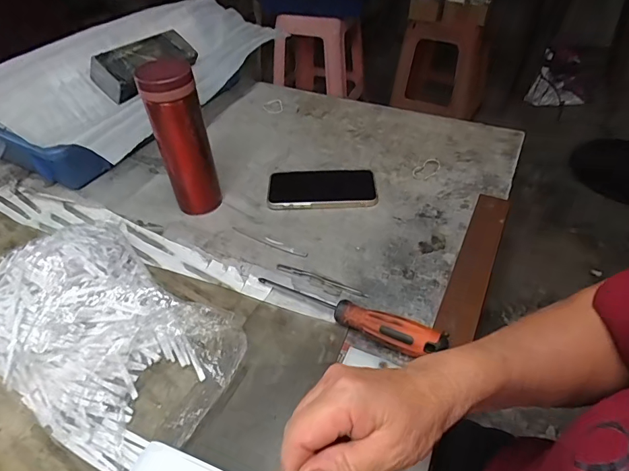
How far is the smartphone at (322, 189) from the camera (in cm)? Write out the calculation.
Opposite edges: (267, 191), (376, 188)
Physical size across the view ≈ 15.0 cm
Size in pixels = √((376 - 267)² + (191 - 188)²) = 109 px
Focal length ≈ 420 px
Depth = focal length · physical size / size in pixels = 420 · 15.0 / 109 = 57.8 cm
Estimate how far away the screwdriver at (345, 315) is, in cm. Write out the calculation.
Opposite edges: (258, 278), (444, 349)
Physical size across the view ≈ 19.7 cm
Size in pixels = √((444 - 258)² + (349 - 278)²) = 199 px
Depth = focal length · physical size / size in pixels = 420 · 19.7 / 199 = 41.6 cm
